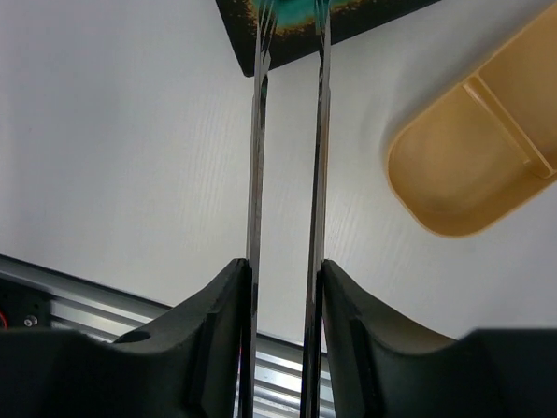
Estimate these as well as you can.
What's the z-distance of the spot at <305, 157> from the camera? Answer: 32.5 cm
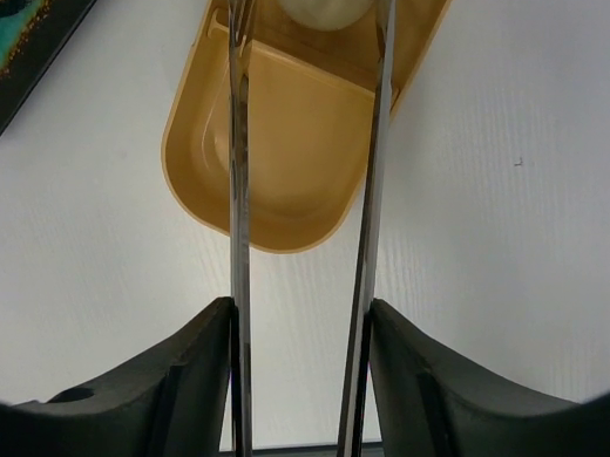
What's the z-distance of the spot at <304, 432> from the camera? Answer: 33.2 cm
